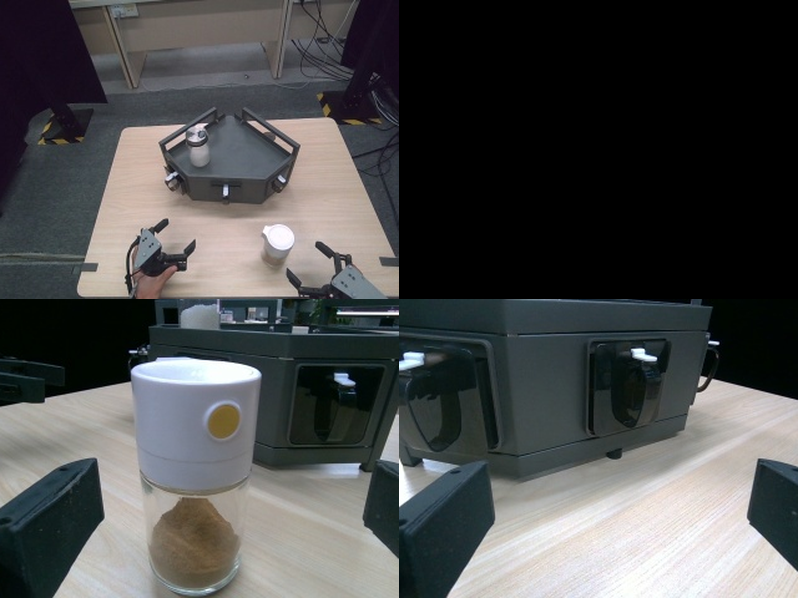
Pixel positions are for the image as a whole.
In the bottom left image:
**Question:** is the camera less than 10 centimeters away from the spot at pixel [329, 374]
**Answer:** no

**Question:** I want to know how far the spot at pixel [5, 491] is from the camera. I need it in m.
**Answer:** 0.258 meters

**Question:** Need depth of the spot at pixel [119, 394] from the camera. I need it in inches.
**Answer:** 23.7 inches

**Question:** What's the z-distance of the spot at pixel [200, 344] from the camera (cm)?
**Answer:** 22.6 centimeters

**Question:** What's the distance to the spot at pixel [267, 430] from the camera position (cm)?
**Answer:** 20.6 centimeters

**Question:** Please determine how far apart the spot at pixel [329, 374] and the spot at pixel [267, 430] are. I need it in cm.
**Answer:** 5.7 centimeters

